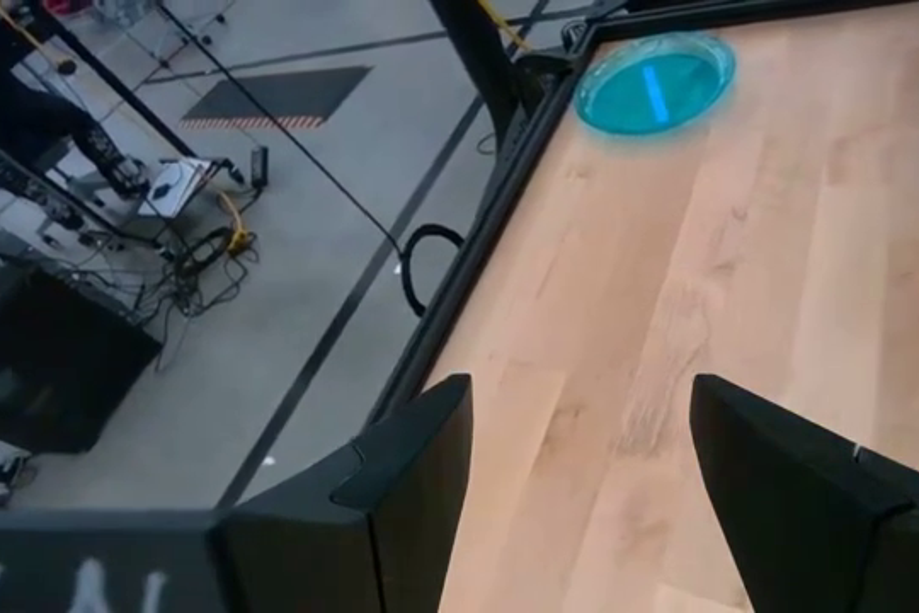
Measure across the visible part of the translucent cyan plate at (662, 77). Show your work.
Real size ≈ 15.5 cm
Opposite edges: (575, 105), (733, 65)
Size in the image = √((733 − 575)² + (105 − 65)²) = 163 px
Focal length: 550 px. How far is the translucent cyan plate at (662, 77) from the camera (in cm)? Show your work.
Depth = focal length × real size / size in the image = 550 × 15.5 / 163 = 52.3 cm
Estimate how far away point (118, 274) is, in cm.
254.7
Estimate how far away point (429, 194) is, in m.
2.119
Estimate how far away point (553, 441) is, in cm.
36.6
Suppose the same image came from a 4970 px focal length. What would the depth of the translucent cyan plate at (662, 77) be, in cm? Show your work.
Depth = focal length × real size / size in the image = 4970 × 15.5 / 163 = 472.6 cm
